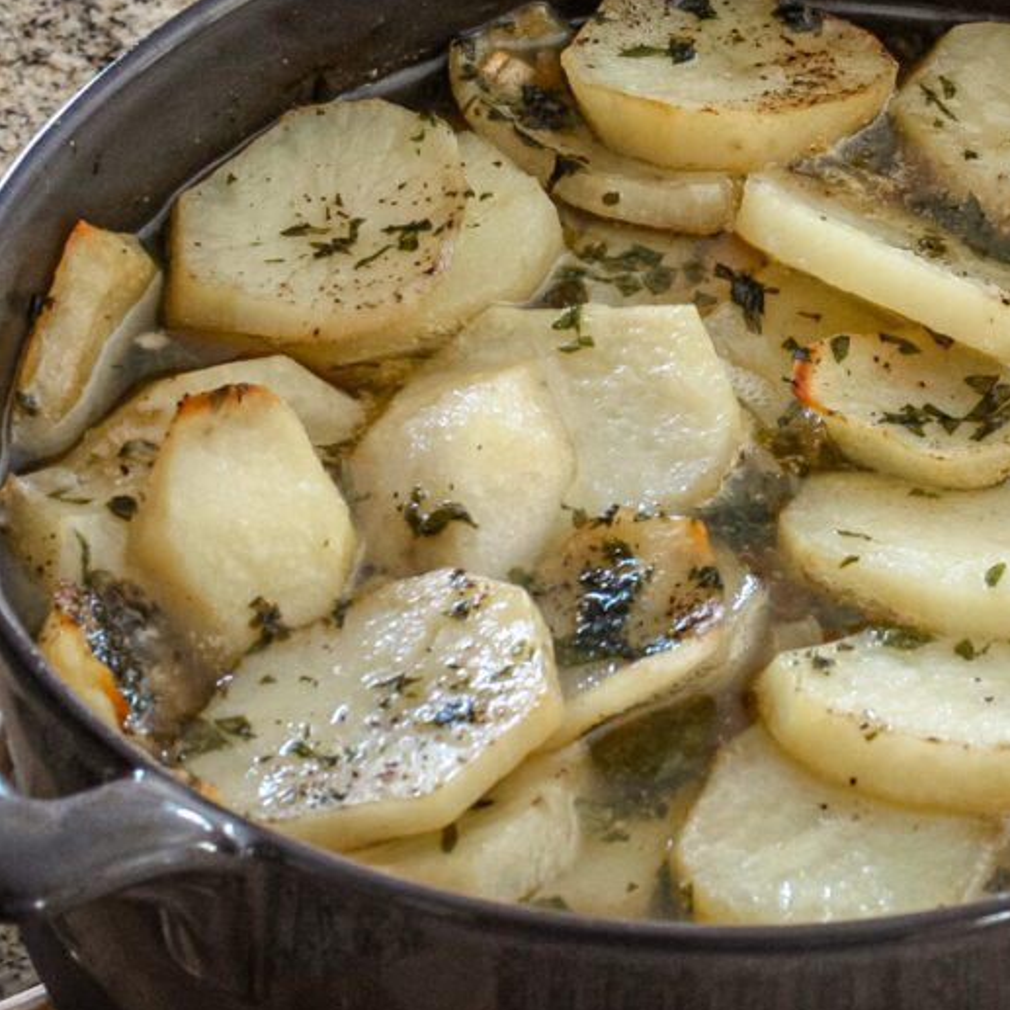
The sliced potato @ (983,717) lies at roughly 54 centimetres from the camera.
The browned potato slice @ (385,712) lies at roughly 54 centimetres from the camera.
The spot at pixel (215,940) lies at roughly 50 centimetres from the camera.
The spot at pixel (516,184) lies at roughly 63 centimetres from the camera.
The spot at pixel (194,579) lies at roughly 56 centimetres from the camera.
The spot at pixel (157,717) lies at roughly 55 centimetres from the camera.
